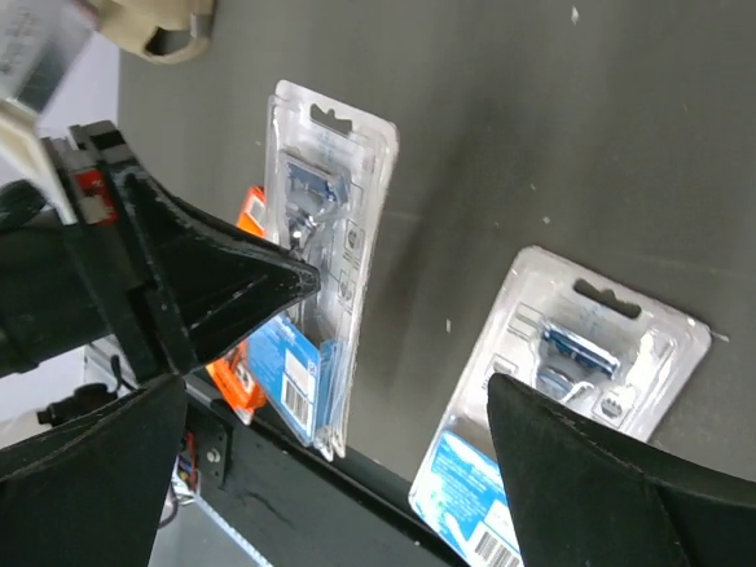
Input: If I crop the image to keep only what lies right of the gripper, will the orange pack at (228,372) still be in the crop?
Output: no
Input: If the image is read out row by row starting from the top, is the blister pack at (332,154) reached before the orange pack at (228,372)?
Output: yes
